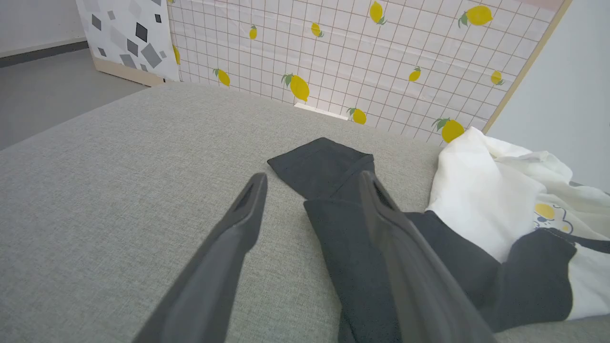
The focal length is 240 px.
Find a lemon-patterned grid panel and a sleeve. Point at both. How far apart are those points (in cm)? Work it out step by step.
Lemon-patterned grid panel: pixel (357, 57), depth ~ 76.6 cm
Sleeve: pixel (329, 167), depth ~ 27.9 cm
Gap across the image ~ 38.2 cm
Depth gap = 76.6 - 27.9 = 48.7 cm
Distance = sqrt(gap across the image**2 + depth gap**2) = sqrt(38.2**2 + 48.7**2) = 61.9 cm
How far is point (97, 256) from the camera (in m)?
0.171
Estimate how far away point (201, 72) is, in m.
0.976
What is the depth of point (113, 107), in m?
0.336
